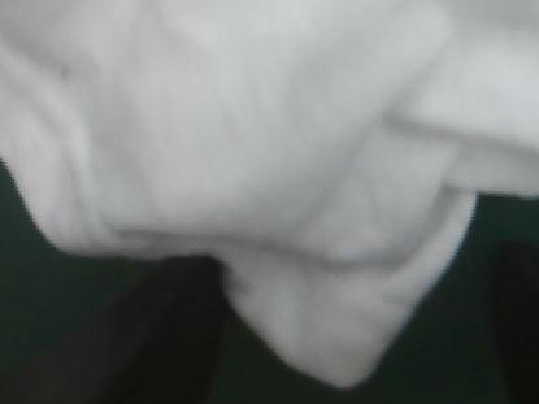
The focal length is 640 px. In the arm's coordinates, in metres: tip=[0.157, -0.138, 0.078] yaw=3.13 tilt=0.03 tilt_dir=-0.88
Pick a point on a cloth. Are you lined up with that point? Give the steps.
Cloth: at (264, 52)
Spot straight below the gripper: (366, 283)
Gap right in the picture ≈ -0.014 m
Gap up in the picture ≈ 0.048 m
Picture right, in the arm's axes = (cos(yaw), sin(yaw)) = (cos(3.13), sin(3.13)) = (-1.000, 0.012)
Picture up, in the arm's axes = (-sin(yaw), cos(yaw)) = (-0.012, -1.000)
Move = gap right × picture right + gap up × picture up = -0.014 × (-1.000, 0.012) + 0.048 × (-0.012, -1.000) = (0.013, -0.048) m
Target = tip + move = (0.157, -0.138) + (0.013, -0.048) = (0.170, -0.186) m
Distance to move = √(0.013² + (-0.048)²) = 0.050 m
Lined up (within 0.02 m)? 0.050 ≥ 0.02, so no
